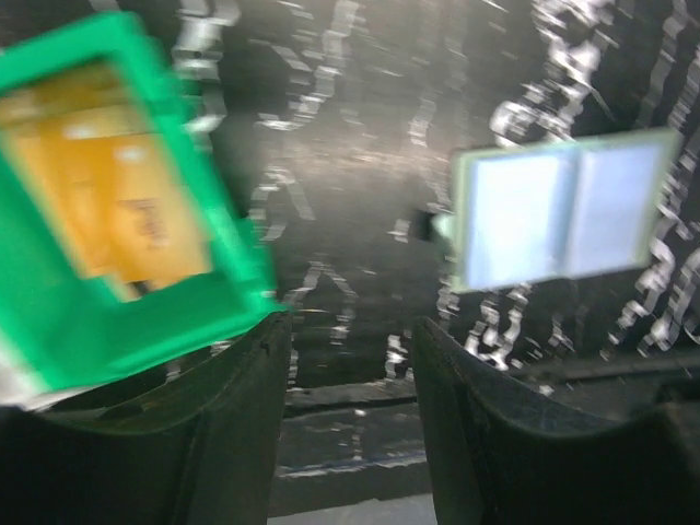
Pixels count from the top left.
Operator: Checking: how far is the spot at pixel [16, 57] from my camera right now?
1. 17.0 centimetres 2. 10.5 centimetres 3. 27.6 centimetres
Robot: 1
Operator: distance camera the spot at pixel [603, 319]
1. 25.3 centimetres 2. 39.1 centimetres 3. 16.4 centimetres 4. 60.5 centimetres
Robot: 2
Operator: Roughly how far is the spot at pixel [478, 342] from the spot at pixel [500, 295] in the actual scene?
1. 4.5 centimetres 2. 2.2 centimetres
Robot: 1
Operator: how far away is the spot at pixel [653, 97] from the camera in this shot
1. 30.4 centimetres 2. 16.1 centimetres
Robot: 1
